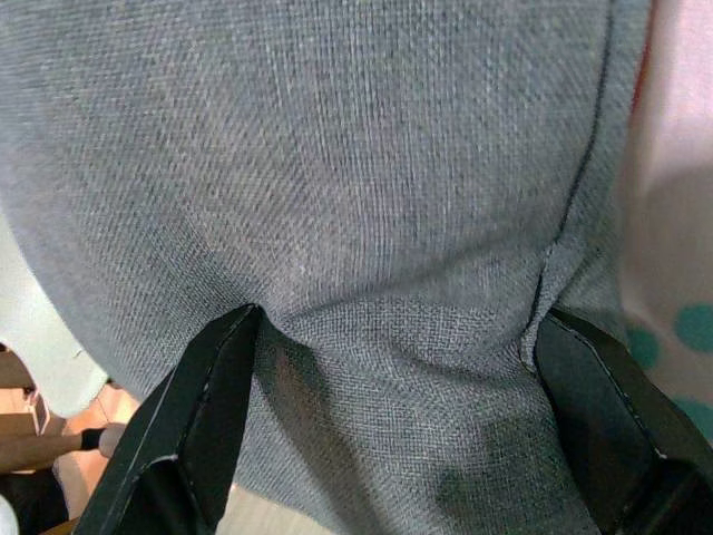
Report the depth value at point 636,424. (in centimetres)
about 7 centimeters
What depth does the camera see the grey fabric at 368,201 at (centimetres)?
about 7 centimeters
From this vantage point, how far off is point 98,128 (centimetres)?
about 8 centimeters
